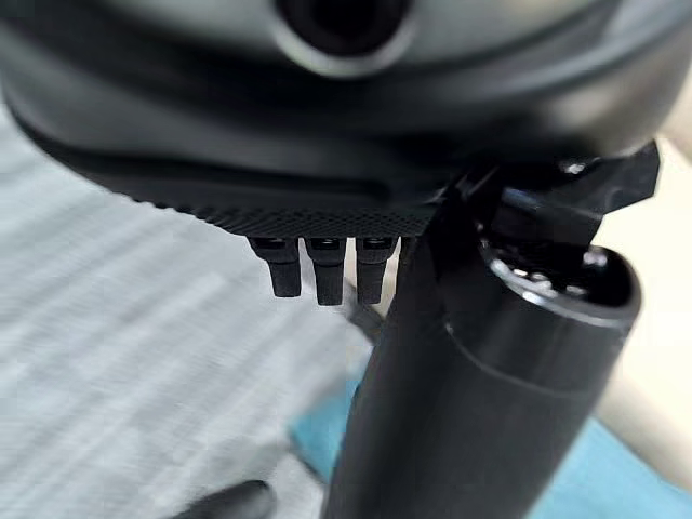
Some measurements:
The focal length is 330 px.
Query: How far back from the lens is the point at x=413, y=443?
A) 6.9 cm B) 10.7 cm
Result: A
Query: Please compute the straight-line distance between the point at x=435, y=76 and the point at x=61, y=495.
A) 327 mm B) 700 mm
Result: B
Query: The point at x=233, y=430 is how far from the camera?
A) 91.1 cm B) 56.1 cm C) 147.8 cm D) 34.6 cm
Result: B
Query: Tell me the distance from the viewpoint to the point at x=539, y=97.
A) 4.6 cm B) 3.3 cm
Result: A
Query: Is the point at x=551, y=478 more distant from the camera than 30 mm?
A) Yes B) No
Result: A
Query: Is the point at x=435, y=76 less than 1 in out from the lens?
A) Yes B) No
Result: B
